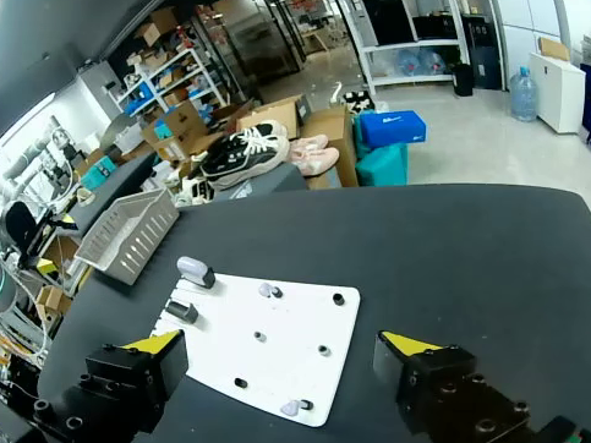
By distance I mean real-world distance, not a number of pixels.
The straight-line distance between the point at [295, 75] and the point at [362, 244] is 203.5 in.
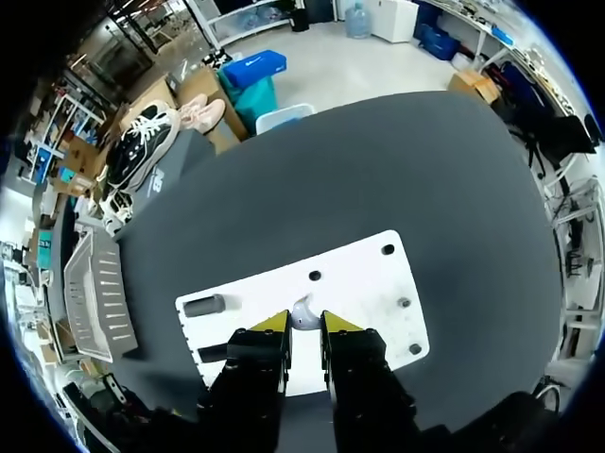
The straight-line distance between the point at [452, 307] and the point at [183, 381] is 15.9 in.
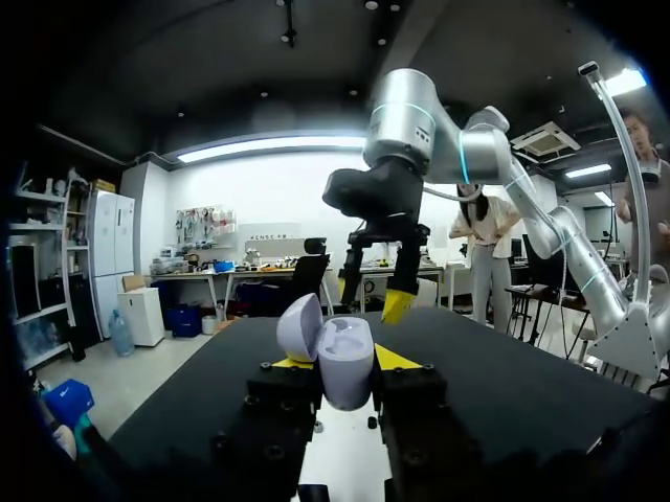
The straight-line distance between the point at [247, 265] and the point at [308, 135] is 75.9 in.
